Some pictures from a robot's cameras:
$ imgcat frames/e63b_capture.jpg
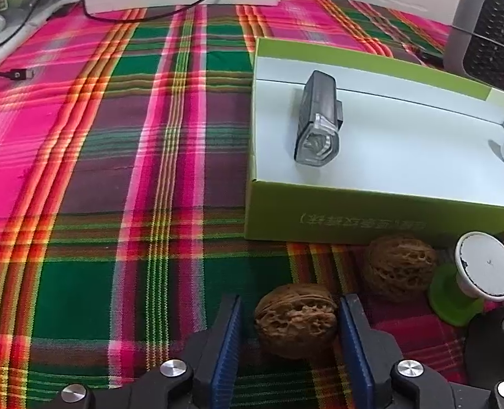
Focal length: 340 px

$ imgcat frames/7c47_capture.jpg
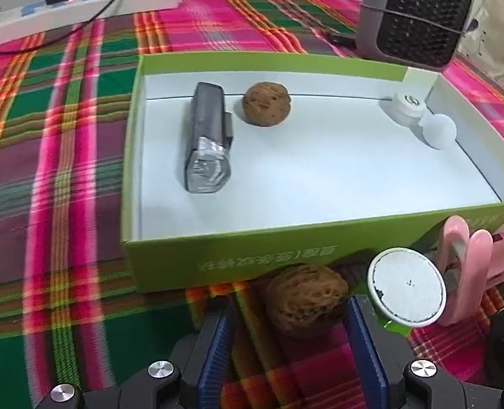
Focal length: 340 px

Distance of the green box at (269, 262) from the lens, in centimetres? I'd say 13.3 cm.
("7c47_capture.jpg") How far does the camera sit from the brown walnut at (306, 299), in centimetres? Around 11.2 cm.
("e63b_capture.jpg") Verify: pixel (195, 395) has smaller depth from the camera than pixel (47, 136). Yes
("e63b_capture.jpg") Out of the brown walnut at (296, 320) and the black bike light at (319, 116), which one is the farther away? The black bike light, by depth.
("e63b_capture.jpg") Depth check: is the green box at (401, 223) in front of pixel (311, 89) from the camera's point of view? Yes
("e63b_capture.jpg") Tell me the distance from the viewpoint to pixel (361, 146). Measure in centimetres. That's 19.9 cm.
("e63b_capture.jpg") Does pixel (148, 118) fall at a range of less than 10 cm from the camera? No
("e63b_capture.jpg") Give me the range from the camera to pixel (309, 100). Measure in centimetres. That's 17.7 cm.
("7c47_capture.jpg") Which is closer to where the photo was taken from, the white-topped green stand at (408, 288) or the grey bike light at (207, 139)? The white-topped green stand is the nearer one.
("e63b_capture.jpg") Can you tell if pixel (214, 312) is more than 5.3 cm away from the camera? Yes
